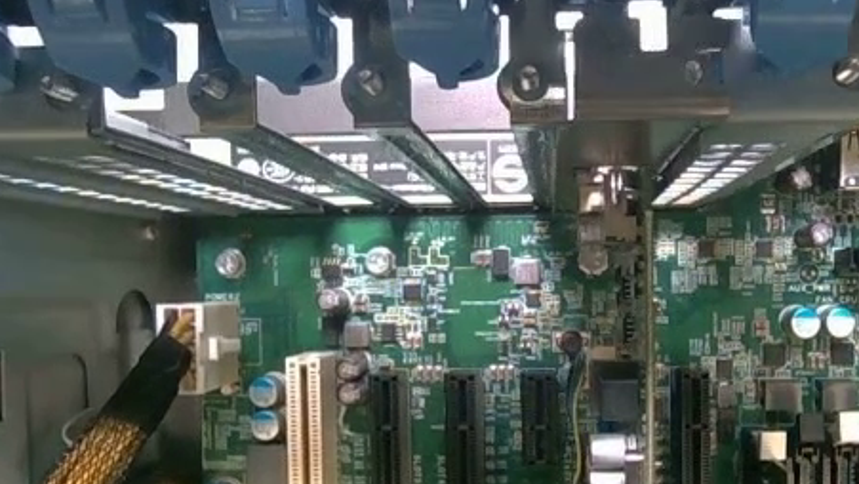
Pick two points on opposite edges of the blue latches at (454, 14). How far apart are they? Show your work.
True size ~ 1.2 cm
Edge pixels: (391, 22), (493, 10)
Apparent size = sqrt((493 - 391)**2 + (22 - 10)**2) = 103 px
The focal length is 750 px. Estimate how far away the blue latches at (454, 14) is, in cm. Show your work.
Depth = focal length * true size / apparent size = 750 * 1.2 / 103 = 8.7 cm
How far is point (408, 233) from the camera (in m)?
0.207
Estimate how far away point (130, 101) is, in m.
0.099
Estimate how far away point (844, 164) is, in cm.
18.8
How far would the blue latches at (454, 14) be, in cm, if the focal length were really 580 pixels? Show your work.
Depth = focal length * true size / apparent size = 580 * 1.2 / 103 = 6.8 cm
